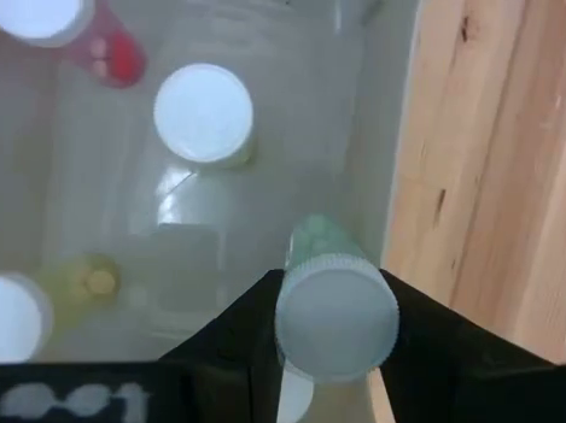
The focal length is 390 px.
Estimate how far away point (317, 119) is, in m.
0.170
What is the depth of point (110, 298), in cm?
16.5
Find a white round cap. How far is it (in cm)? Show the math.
Position in the image: (203, 104)
Endpoints: (203, 64), (203, 163)
Apparent span = 163 - 64 = 99 px
True span: about 2.6 cm
Distance from the camera = focal length * true span / apparent span = 390 * 2.6 / 99 = 10.2 cm
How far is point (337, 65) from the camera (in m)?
0.169
